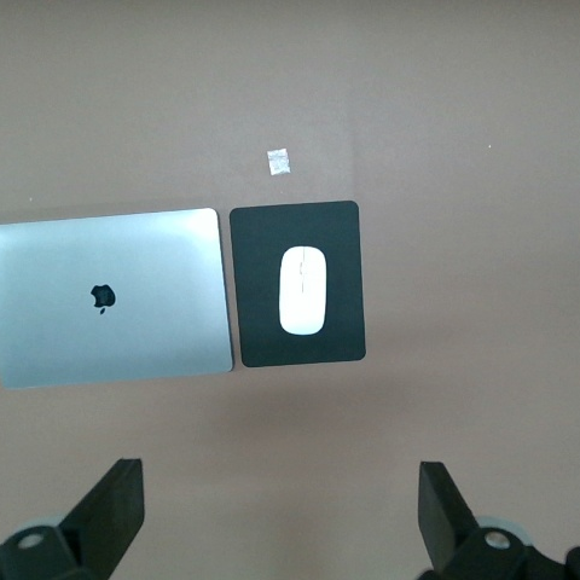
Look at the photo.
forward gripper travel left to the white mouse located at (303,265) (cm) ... 44
